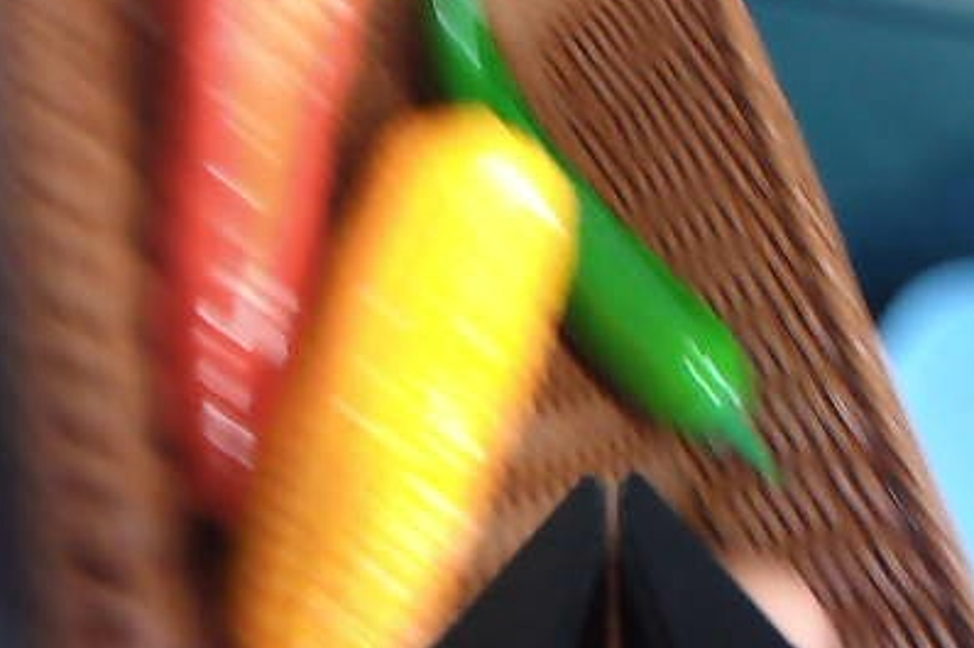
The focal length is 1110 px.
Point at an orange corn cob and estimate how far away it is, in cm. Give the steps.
Location: (434, 328)
Opposite edges: (286, 388), (500, 468)
Size in the image = sqrt((500 - 286)^2 + (468 - 388)^2) = 228 px
Physical size: about 4.8 cm
Depth = focal length * physical size / size in the image = 1110 * 4.8 / 228 = 23.4 cm
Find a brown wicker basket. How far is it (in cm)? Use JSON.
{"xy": [630, 40], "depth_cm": 34.2}
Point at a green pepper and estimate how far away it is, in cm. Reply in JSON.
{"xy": [639, 324], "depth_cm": 28.4}
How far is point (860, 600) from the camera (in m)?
0.280
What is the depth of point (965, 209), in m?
0.452
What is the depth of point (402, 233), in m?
0.244
